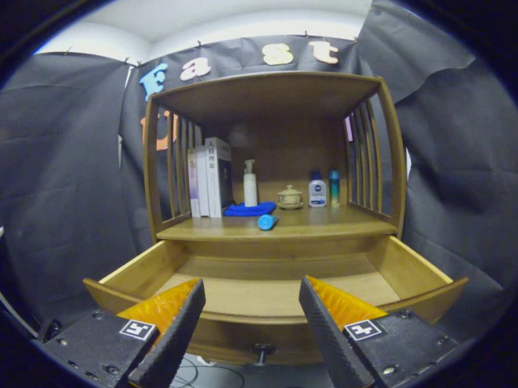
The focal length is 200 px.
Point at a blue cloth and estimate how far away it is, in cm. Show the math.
Position in the image: (238, 210)
Edges: (225, 210), (274, 208)
Span in the image = √((274 − 225)² + (210 − 208)²) = 49 px
Actual span ≈ 14.7 cm
Distance = focal length × actual span ÷ span in the image = 200 × 14.7 ÷ 49 = 60.0 cm
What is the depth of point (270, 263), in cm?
45.8
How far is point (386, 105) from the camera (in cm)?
29.4
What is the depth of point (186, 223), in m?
0.491
